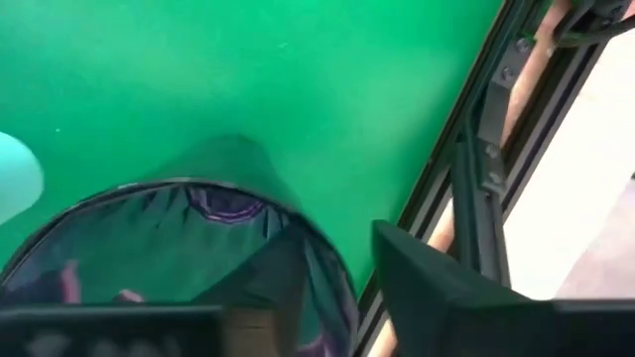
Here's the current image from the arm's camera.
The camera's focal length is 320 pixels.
**Question:** If you measured straight from pixel (184,59) to pixel (548,95) with a ruler, what would you get? (Unit: centimeters)
**Answer:** approx 28.1 cm

**Question:** If you measured straight from pixel (225,54) to pixel (598,26) with a ruler, what would you get? (Unit: centimeters)
**Answer:** approx 26.7 cm

**Question:** If you measured straight from pixel (487,112) to pixel (267,136) with a ruler, what would you get? (Unit: centimeters)
**Answer:** approx 16.7 cm

**Question:** depth of pixel (548,95)
(Unit: centimeters)
**Answer:** Close to 25.4 cm.

**Question:** the depth at pixel (598,26)? (Unit: centimeters)
**Answer:** It's about 22.7 cm away.

